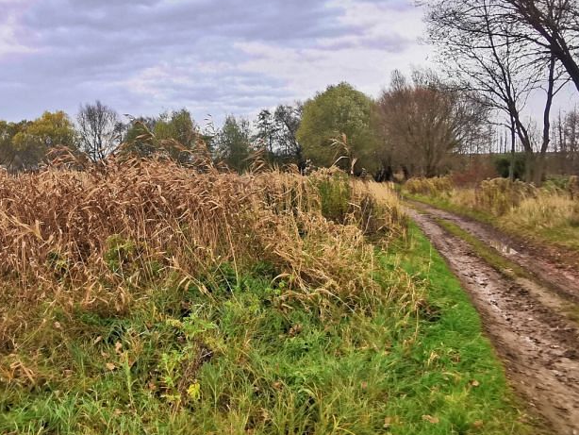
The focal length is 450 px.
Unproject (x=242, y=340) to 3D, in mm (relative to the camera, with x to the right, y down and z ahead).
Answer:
(-491, 1184, 4341)

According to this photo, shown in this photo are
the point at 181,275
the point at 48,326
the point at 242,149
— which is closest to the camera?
the point at 48,326

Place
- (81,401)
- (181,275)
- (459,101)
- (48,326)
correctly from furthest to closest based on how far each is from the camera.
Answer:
(459,101), (181,275), (48,326), (81,401)

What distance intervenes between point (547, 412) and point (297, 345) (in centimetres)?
204

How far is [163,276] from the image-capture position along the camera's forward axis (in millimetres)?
5202

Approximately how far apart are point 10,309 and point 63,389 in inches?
47.5

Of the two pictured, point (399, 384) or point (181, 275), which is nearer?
point (399, 384)

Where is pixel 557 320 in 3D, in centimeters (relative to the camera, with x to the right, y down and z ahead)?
(318, 127, 640)

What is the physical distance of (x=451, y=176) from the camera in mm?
31461

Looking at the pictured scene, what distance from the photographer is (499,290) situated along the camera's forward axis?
25.6 feet

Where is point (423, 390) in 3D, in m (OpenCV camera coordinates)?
(1.10, 1.50, 4.26)

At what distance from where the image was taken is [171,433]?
308 cm

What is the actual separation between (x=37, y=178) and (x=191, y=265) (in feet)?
8.43

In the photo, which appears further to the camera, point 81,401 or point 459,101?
point 459,101

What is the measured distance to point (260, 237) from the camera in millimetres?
6209

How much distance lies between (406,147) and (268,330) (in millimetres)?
39752

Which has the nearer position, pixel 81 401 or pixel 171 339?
pixel 81 401

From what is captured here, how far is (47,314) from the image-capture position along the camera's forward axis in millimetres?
4034

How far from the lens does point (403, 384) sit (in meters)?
4.24

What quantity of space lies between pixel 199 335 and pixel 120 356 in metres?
0.77

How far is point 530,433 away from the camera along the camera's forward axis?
12.6ft

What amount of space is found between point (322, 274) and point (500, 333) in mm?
2149

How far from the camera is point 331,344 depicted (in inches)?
187
